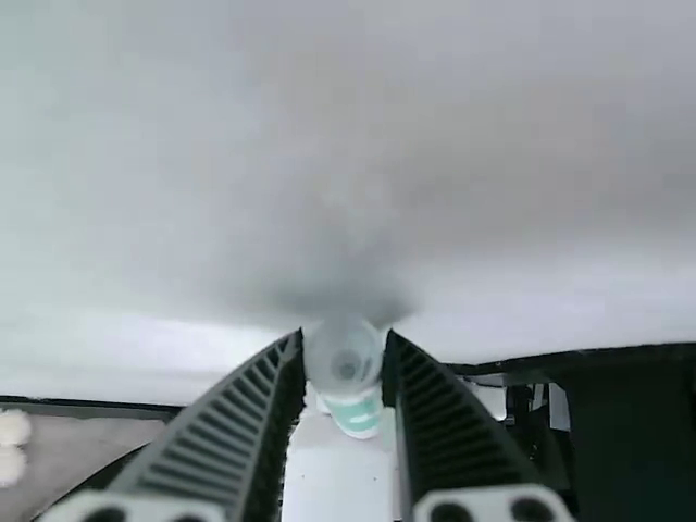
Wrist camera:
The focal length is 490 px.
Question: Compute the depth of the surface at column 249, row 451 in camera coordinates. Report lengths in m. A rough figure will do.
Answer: About 0.09m from the camera.

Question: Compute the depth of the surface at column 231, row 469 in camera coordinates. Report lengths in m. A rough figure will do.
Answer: About 0.09m from the camera.

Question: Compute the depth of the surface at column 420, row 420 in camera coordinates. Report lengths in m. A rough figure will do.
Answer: About 0.10m from the camera.

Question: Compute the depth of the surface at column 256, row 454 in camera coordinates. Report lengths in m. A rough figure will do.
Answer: About 0.09m from the camera.

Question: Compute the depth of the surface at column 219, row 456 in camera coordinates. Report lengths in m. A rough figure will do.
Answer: About 0.09m from the camera.

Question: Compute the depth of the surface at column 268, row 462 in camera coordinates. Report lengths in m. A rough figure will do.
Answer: About 0.09m from the camera.

